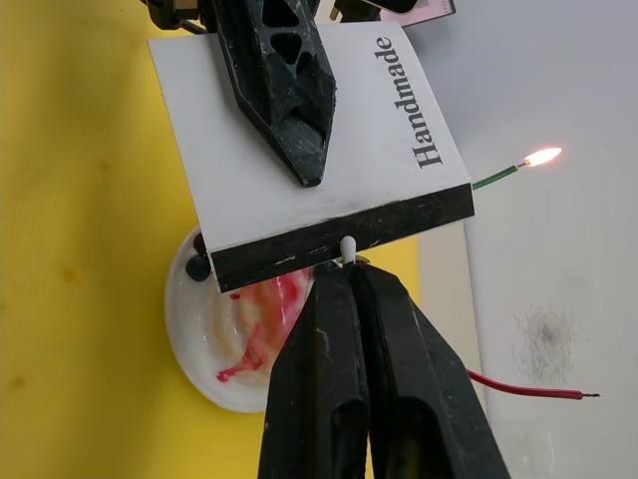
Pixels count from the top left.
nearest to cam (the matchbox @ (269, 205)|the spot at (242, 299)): the matchbox @ (269, 205)
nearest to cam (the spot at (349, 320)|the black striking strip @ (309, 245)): the spot at (349, 320)
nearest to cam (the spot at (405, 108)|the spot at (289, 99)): the spot at (289, 99)
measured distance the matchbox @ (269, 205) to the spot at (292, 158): 1.4 cm
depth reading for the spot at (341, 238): 11.4 cm
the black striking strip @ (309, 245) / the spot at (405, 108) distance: 5.8 cm
